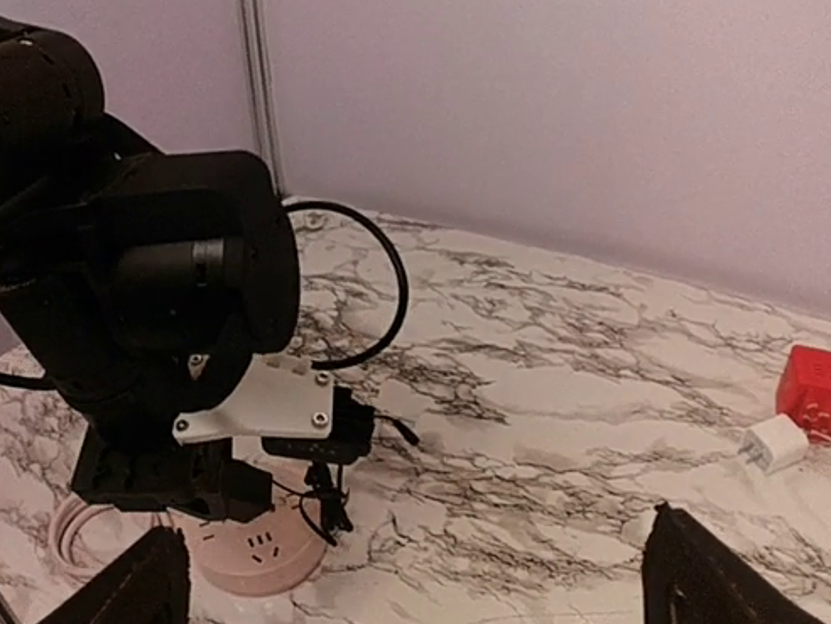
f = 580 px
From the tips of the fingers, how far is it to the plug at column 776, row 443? I'd put it at 428 millimeters.
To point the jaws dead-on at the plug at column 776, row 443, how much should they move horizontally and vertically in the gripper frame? The gripper should go 299 millimeters right and 209 millimeters down.
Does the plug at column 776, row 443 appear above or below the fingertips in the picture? The plug at column 776, row 443 appears above the fingertips in the picture.
